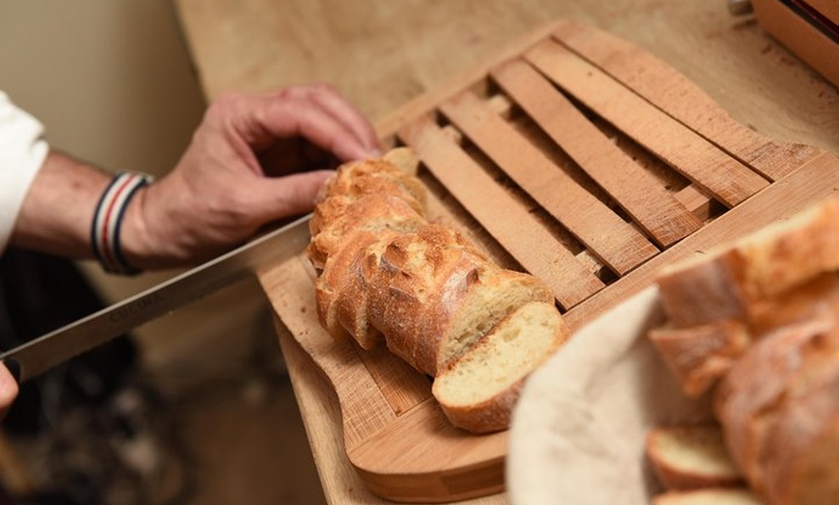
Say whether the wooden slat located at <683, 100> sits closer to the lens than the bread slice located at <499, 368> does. no
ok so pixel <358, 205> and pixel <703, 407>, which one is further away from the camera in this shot pixel <358, 205>
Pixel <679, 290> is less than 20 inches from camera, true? no
